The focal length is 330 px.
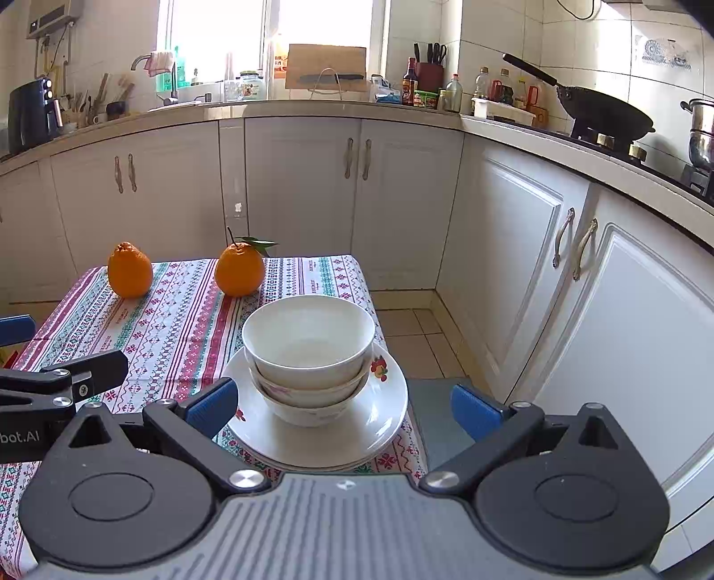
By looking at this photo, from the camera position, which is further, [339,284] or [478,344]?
[478,344]

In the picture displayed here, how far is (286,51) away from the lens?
1.15m

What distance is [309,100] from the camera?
34.59 inches

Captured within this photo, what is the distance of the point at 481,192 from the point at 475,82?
0.58 m

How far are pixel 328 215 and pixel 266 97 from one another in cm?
65.9

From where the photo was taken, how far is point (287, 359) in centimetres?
28.1

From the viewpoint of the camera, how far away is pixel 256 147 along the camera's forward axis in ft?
3.21

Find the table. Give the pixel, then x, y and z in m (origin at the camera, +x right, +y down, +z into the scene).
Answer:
(179, 312), at (-0.251, 0.009, 0.459)

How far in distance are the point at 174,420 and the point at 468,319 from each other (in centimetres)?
115.3

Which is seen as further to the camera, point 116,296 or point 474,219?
point 474,219

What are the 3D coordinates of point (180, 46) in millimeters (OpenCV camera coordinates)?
(-805, -1272, 1094)

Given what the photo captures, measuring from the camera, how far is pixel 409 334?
4.300 ft

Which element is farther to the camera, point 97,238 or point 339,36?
point 339,36

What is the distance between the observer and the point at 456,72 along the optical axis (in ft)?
3.51

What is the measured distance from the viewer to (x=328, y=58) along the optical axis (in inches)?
46.22

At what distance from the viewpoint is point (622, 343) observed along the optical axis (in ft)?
1.53

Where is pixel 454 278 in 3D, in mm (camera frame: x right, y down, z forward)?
(417, -108, 1231)

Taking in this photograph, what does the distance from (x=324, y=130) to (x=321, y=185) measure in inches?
7.68
